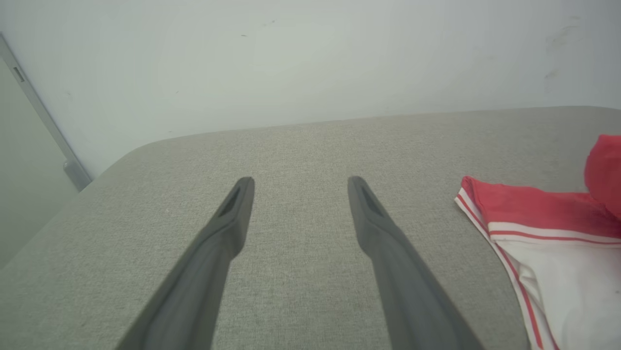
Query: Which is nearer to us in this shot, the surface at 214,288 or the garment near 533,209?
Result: The surface at 214,288
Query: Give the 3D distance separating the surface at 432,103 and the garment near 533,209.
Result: ~21.1 inches
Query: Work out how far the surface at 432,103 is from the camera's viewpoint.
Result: ~27.4 inches
